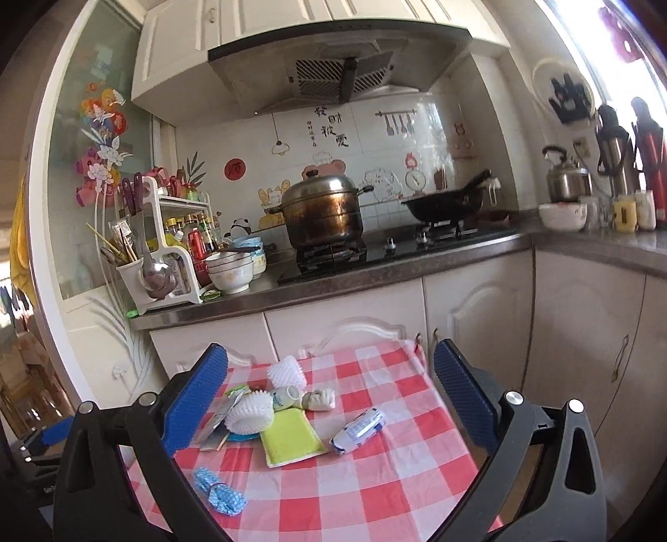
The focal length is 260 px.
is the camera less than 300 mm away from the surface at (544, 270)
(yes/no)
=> no
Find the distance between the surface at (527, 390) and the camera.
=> Looks like 665 mm.
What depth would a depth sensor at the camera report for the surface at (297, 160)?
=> I'd say 1030 mm.
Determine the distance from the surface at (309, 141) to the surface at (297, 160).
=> 106 mm
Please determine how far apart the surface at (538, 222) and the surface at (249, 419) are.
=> That's roughly 1013 mm.
